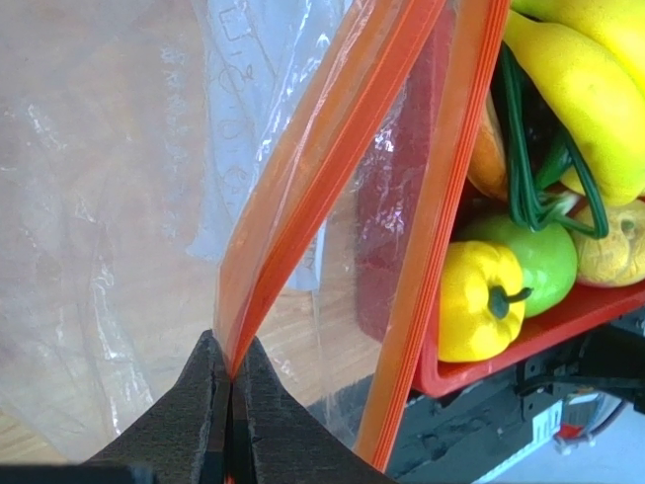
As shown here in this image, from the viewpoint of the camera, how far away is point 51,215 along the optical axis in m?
0.302

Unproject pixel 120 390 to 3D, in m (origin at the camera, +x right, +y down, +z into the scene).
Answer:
(-0.114, 0.084, 0.347)

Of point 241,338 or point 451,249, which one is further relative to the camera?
point 451,249

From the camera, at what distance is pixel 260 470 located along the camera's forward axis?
0.073 metres

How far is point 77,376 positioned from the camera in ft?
1.078

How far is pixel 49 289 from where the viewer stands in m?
0.309

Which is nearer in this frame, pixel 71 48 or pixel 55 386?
pixel 71 48

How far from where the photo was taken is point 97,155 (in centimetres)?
31.0

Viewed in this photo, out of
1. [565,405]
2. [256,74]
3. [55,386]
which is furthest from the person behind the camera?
[565,405]

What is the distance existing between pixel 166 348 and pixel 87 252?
3.02 inches

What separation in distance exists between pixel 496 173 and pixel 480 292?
3.08 inches

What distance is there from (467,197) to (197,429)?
0.389 m

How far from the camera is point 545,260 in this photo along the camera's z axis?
43.6 centimetres

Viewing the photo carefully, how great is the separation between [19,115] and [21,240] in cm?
6.0

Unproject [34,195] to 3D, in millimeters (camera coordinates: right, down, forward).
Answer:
(-139, -23, 294)

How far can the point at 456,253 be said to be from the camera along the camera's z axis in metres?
0.388

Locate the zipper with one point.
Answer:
(351, 125)

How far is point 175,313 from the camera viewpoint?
1.177 feet
